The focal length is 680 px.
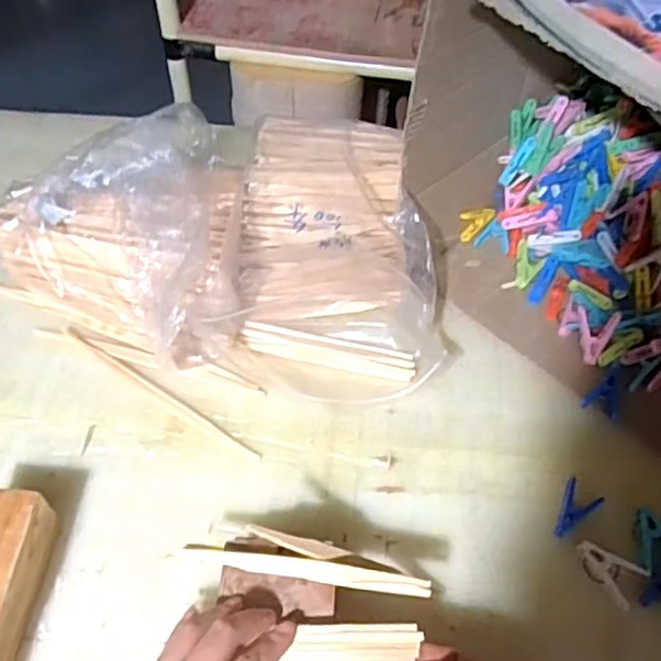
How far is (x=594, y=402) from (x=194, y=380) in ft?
1.23

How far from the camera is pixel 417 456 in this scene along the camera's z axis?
2.001 ft

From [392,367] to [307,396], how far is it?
87 mm

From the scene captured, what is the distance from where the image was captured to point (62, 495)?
1.901ft

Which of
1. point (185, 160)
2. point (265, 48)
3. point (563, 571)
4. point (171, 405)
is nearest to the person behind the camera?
point (563, 571)

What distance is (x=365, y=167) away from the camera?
71.8 centimetres

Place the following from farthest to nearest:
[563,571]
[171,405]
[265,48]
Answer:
[265,48] > [171,405] > [563,571]

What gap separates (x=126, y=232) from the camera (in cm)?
68.6

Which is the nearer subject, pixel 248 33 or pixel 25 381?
pixel 25 381

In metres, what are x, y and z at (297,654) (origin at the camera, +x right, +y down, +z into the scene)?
(-0.022, 0.212, 0.448)

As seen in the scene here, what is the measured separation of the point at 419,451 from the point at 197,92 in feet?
2.22

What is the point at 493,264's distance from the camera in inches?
29.65

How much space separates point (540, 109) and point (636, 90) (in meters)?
0.31

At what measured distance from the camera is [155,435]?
0.61 metres

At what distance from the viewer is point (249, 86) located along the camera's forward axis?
3.211ft

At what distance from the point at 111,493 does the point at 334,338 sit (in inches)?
9.82

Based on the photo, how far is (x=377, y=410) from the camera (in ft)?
2.09

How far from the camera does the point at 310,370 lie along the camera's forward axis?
65.8 centimetres

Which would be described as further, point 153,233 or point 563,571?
point 153,233

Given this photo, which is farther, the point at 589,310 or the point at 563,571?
the point at 589,310

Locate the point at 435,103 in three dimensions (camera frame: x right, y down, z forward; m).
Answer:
(0.096, -0.208, 0.629)

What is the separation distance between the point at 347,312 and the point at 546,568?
0.29 m

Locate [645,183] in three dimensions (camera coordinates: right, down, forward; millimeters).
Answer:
(330, -154, 718)
